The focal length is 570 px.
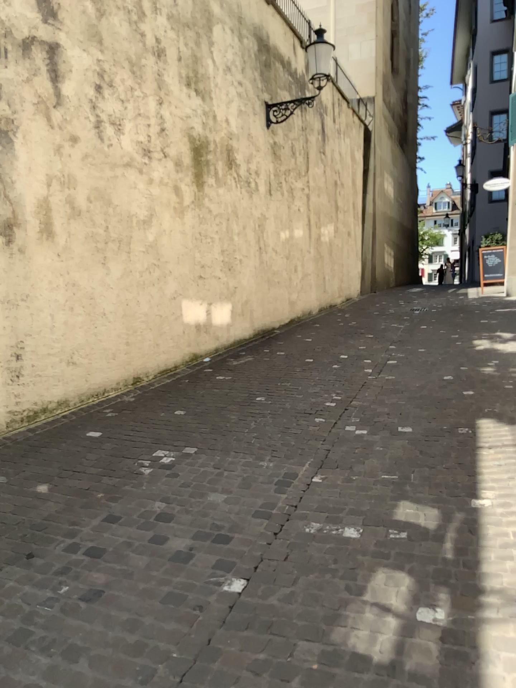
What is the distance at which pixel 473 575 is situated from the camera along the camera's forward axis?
2.50 m

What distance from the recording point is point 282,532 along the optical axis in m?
3.04

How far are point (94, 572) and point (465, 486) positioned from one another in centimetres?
215

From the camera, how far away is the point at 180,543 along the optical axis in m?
2.94

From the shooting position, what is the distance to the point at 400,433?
4520mm

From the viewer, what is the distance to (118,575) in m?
2.63

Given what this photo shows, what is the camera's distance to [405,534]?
9.50ft

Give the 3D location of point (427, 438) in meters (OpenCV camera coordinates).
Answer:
(1.28, 0.73, 4.34)

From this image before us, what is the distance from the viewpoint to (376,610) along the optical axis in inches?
91.3

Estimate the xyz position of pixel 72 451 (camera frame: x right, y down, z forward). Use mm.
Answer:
(-1373, 806, 4180)

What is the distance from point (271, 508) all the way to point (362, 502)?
534mm

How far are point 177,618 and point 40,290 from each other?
11.3ft

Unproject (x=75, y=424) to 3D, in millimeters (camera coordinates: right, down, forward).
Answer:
(-1553, 698, 4797)

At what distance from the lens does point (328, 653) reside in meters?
2.09

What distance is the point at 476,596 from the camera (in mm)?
2357

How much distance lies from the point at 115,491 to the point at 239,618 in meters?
1.45

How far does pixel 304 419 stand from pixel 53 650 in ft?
10.2

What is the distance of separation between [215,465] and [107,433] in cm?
112
